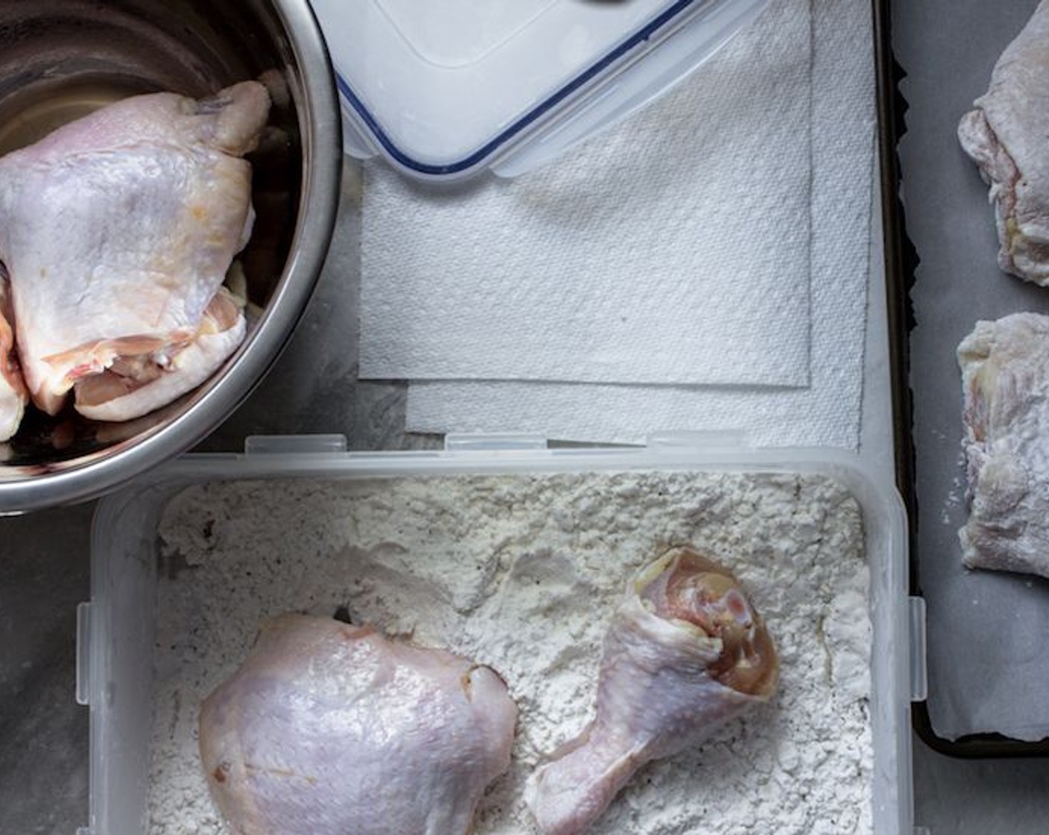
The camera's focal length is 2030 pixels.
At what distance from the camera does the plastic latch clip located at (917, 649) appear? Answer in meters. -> 0.809m
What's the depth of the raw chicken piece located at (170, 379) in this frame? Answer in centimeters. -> 75.1cm
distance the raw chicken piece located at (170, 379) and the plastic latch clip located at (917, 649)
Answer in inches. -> 12.3in
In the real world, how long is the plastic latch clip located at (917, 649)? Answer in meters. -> 0.041m
